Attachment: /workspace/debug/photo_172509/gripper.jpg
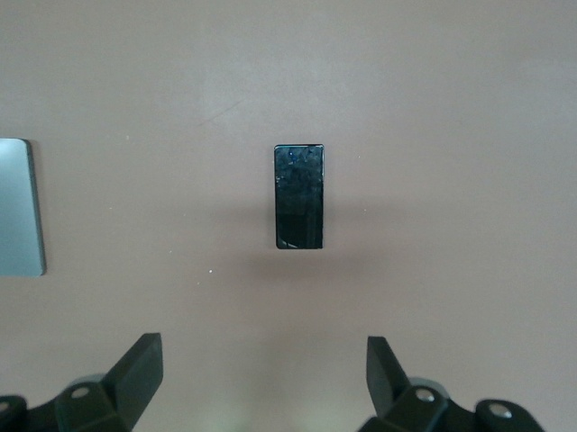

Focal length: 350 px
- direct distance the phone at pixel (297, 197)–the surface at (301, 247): 0.076 meters
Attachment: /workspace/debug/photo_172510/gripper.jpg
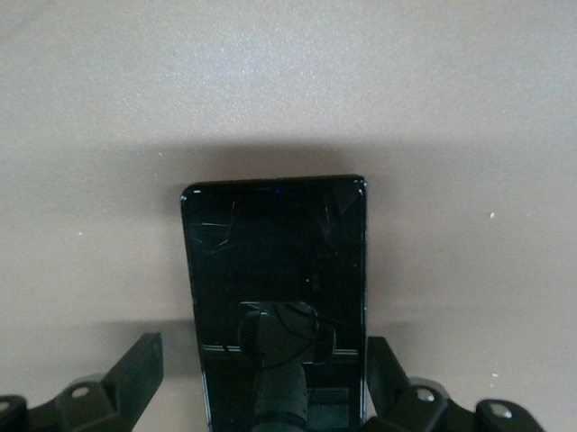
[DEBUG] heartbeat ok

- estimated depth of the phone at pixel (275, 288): 0.135 meters
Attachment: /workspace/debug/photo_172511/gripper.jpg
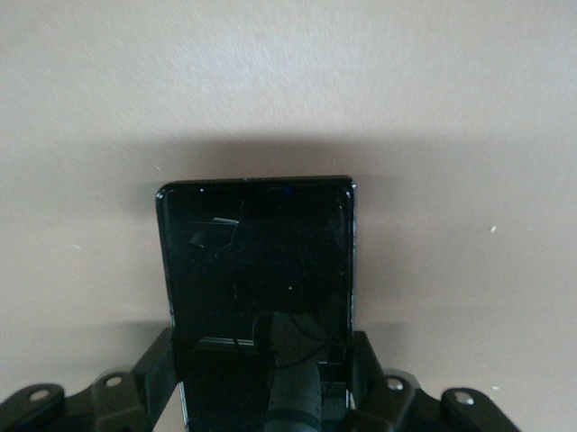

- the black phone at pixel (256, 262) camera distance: 0.126 meters
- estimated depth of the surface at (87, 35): 0.122 meters
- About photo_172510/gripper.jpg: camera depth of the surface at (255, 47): 0.126 meters
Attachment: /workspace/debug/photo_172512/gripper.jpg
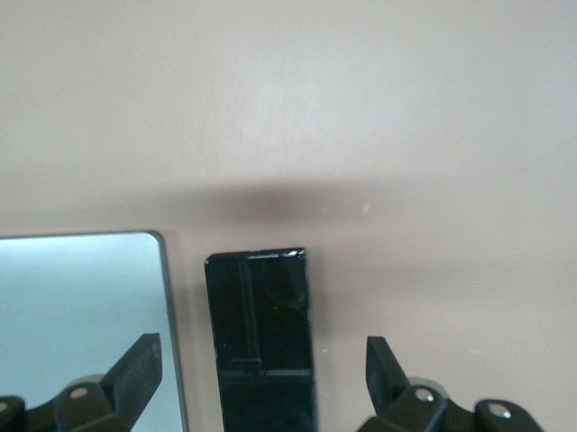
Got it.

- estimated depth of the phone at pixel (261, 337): 0.253 meters
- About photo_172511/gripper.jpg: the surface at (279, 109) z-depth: 0.130 meters
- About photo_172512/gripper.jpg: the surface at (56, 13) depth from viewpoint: 0.227 meters
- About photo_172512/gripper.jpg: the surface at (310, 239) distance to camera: 0.249 meters
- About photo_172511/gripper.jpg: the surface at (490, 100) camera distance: 0.130 meters
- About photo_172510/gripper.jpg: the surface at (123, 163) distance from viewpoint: 0.136 meters
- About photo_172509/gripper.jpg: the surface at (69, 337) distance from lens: 0.574 meters
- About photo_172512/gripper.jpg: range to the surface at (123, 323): 0.255 meters
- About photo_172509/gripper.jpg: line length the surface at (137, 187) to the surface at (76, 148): 0.105 meters
